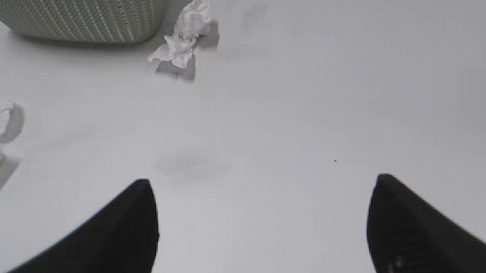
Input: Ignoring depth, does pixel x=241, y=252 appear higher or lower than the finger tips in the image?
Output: In the image, pixel x=241, y=252 appears lower than the finger tips.
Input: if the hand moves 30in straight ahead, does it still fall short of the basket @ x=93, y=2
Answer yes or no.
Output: no
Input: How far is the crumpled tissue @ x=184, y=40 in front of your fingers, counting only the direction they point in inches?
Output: 13.9in forward.
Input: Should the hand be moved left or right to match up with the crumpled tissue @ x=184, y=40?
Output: That's left.
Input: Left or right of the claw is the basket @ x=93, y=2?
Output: Easy: left.
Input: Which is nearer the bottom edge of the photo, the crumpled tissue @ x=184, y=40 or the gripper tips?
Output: The gripper tips are nearer the bottom of the photo than the crumpled tissue @ x=184, y=40.
